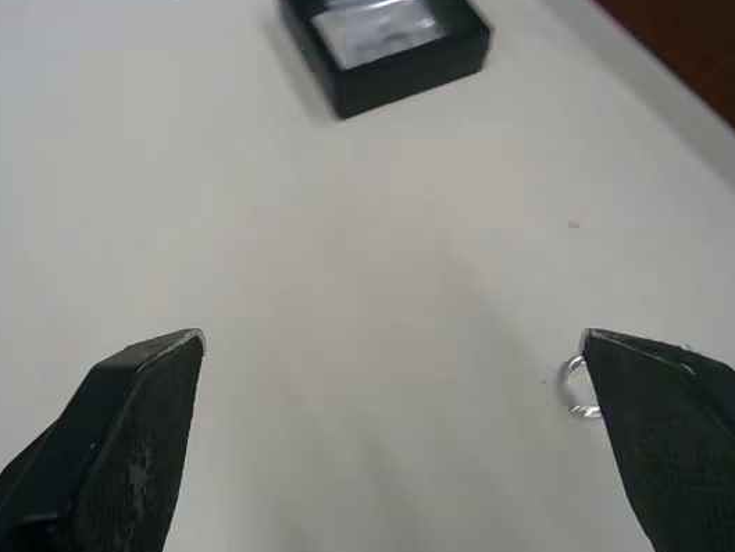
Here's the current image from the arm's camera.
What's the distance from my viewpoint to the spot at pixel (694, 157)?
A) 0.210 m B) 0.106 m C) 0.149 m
A
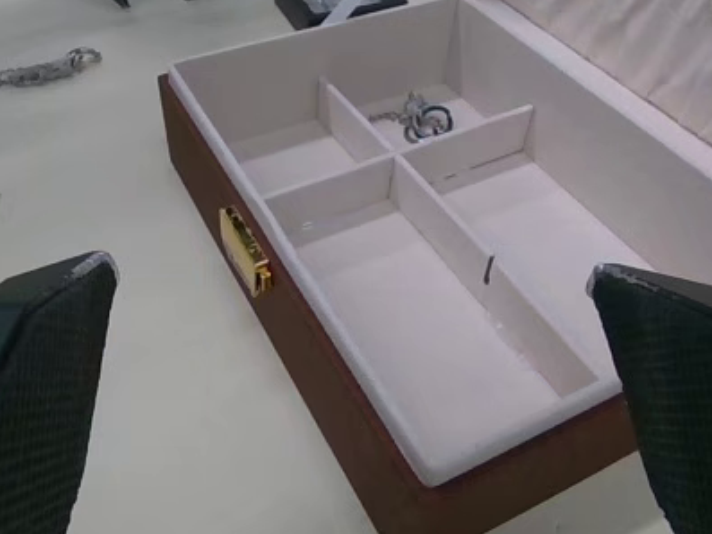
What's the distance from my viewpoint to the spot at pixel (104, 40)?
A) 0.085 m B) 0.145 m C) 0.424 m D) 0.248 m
C
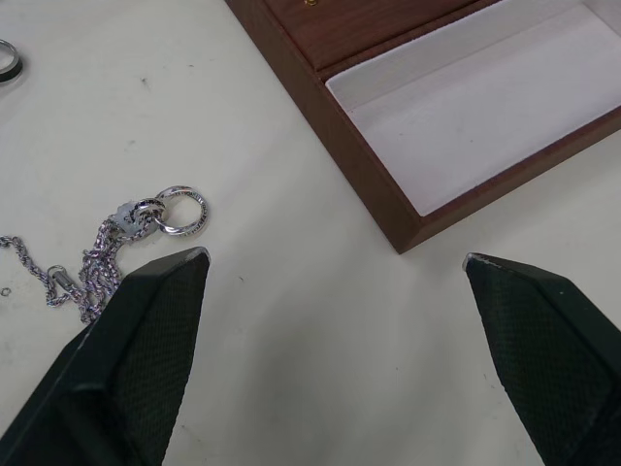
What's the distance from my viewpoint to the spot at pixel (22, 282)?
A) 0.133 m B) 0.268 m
A
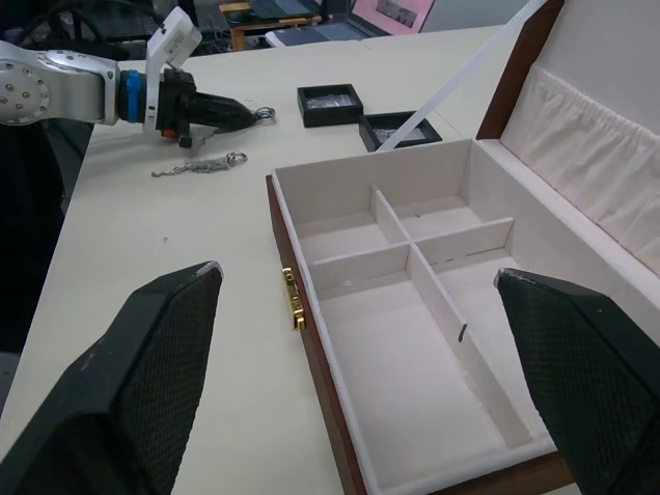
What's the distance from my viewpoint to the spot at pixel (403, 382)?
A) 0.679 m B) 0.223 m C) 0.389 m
B
